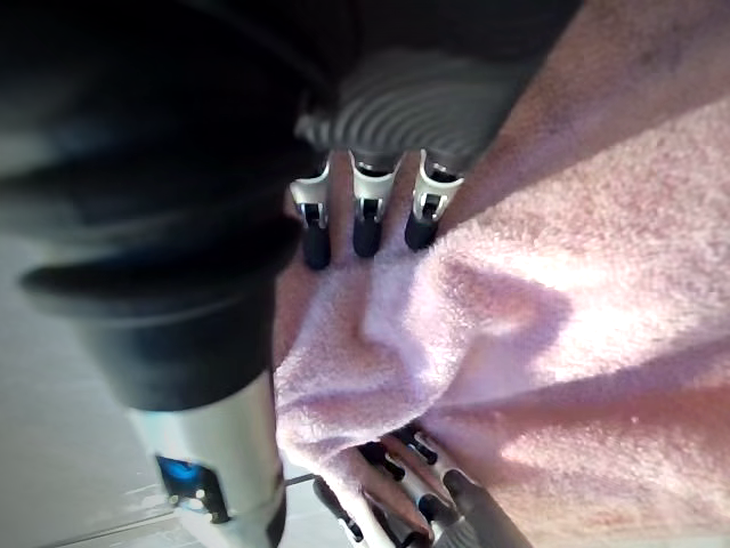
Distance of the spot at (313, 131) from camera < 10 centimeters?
Yes
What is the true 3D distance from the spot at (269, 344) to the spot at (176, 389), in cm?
Around 2.1 centimeters
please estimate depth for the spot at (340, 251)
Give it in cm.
Around 15.2 centimeters
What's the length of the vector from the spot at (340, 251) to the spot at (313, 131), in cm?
Around 9.6 centimeters
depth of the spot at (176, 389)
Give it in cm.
Around 6.2 centimeters
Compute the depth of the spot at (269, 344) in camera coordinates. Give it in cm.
Around 7.8 centimeters
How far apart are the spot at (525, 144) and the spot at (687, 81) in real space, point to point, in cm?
Around 6.1 centimeters
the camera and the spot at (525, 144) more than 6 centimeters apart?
Yes
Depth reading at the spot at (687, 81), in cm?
Around 12.1 centimeters
